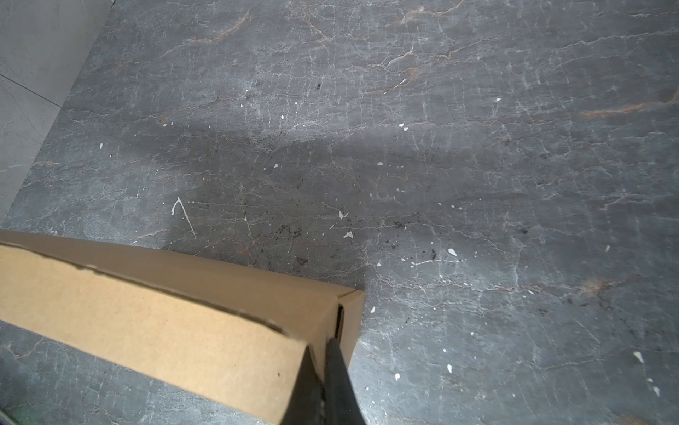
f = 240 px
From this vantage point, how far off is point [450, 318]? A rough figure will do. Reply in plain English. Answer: The depth of point [450, 318] is 243 mm.
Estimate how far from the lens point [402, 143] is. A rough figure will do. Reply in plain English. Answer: The camera is separated from point [402, 143] by 293 mm.
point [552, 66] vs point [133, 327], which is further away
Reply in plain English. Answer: Ranking point [552, 66] and point [133, 327] by depth, the farther comes out as point [552, 66].
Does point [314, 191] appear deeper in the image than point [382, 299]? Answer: yes
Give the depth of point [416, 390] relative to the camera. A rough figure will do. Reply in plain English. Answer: Seen from the camera, point [416, 390] lies at a depth of 236 mm.
